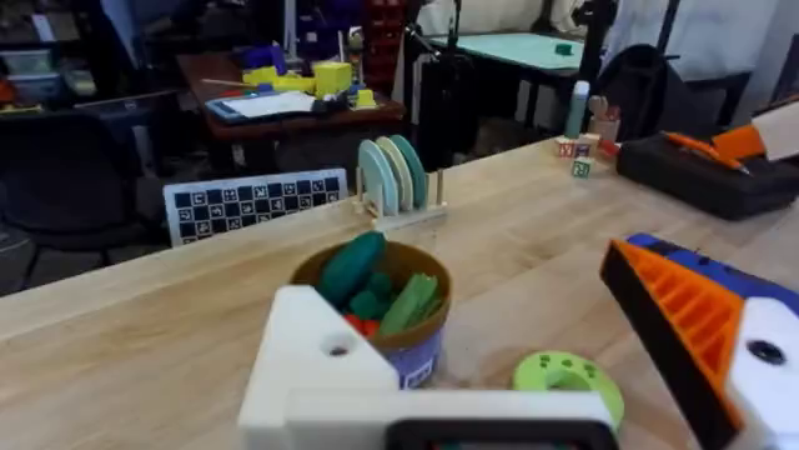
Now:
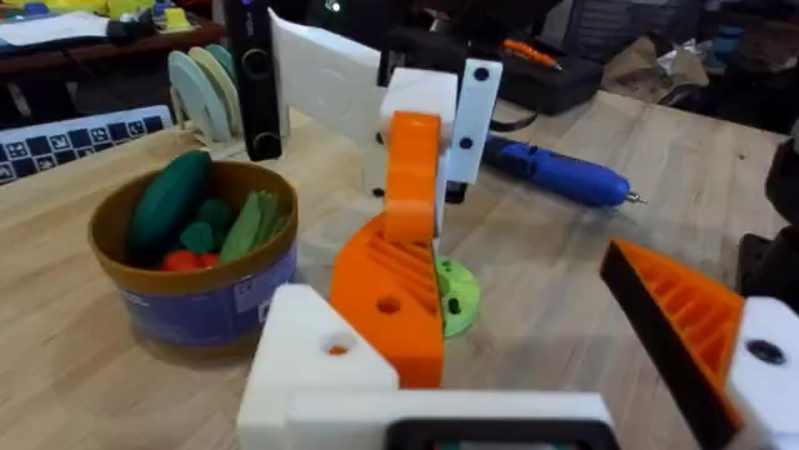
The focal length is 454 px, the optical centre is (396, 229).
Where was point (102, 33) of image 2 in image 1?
[308, 109]
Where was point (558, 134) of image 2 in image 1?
[738, 243]
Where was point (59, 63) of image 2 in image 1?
[273, 131]
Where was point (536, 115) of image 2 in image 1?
[710, 218]
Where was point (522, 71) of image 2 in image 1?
[696, 170]
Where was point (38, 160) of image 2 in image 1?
[242, 204]
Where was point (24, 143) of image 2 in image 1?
[236, 190]
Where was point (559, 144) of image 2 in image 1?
[738, 255]
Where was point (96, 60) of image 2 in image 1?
[300, 129]
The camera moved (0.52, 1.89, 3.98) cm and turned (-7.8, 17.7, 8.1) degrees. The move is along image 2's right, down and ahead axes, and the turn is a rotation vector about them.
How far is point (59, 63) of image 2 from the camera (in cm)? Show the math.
Same point in image 1: (273, 131)
Lens distortion: small
Corrected for the turn = (273, 131) rotated by (7.8, -17.7, -8.1) degrees = (72, 76)
Disparity in x = 72 - 59 = 13 px
Pixels from centre = 72 - 396 = -324 px
Depth = (focal length * move right - pixels from centre * move ahead) / disparity = (454 * 0.52 - (-324) * 3.98) / 13 = (236.08 - (-1289.52)) / 13 = 1525.6 / 13 = 117.4 cm
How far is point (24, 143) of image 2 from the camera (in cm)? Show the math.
Same point in image 1: (236, 190)
Lens distortion: small
Corrected for the turn = (236, 190) rotated by (7.8, -17.7, -8.1) degrees = (37, 152)
Disparity in x = 37 - 24 = 13 px
Pixels from centre = 37 - 396 = -359 px
Depth = (focal length * move right - pixels from centre * move ahead) / disparity = (454 * 0.52 - (-359) * 3.98) / 13 = (236.08 - (-1428.82)) / 13 = 1664.9 / 13 = 128.1 cm
